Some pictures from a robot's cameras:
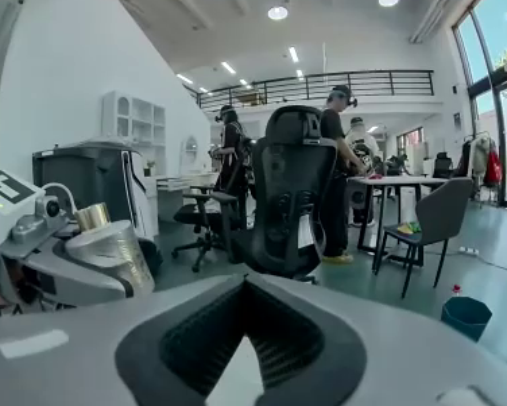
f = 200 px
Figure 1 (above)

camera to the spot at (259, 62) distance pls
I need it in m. 5.1 meters.
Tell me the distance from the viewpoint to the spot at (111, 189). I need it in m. 1.1 meters.
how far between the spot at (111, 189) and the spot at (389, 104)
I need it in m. 5.8 meters.
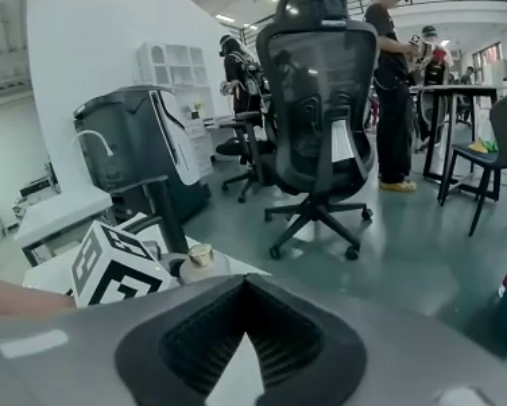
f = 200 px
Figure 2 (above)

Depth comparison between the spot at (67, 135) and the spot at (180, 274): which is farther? The spot at (67, 135).
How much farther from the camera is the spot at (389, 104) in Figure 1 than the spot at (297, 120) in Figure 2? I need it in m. 3.5 meters.
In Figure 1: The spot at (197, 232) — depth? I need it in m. 1.9 meters.
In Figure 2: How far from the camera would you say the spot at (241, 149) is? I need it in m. 1.5 meters.
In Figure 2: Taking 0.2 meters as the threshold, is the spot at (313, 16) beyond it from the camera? Yes.
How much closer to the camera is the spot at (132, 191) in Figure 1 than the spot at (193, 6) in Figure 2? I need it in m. 1.0 meters.
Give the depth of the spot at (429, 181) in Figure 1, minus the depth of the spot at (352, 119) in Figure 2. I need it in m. 0.5 meters.
